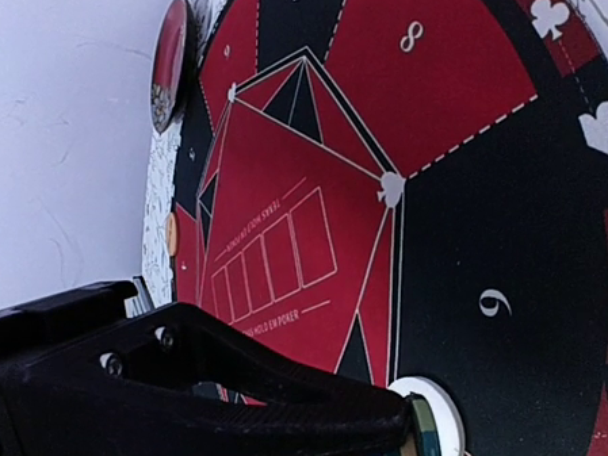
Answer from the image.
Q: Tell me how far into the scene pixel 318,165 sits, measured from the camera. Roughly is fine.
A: About 237 mm
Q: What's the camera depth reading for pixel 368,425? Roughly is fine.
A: About 78 mm
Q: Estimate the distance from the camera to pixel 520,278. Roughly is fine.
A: About 134 mm
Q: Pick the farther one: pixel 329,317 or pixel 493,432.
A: Pixel 329,317
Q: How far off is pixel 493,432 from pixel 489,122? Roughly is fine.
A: About 107 mm
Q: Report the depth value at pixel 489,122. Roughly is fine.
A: About 144 mm
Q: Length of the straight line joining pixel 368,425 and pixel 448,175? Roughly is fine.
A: About 108 mm
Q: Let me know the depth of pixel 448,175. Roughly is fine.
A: About 161 mm
